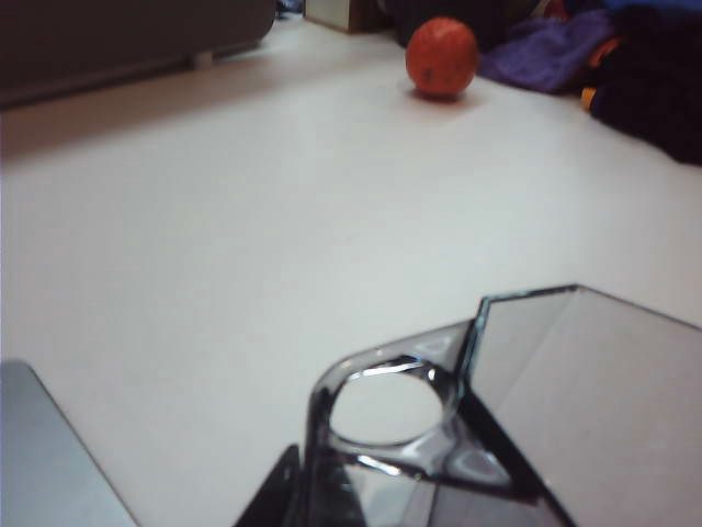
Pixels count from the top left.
Is the surface at (160, 491) further back in the scene than the surface at (236, 89)? Yes or no?
Answer: no
Please determine how far apart the surface at (638, 87) and the surface at (294, 332) are. Measure in centimetres.
Answer: 43.8 centimeters
Estimate the camera's range to the surface at (55, 35). Measure in centimetres.
Answer: 44.2 centimeters
I want to know how far the orange ball at (442, 58) is from the camera. Measure in centimetres.
Answer: 50.7 centimeters
How far off is the surface at (184, 279) from whoever took this picture, in centimetres?
Answer: 28.8 centimeters
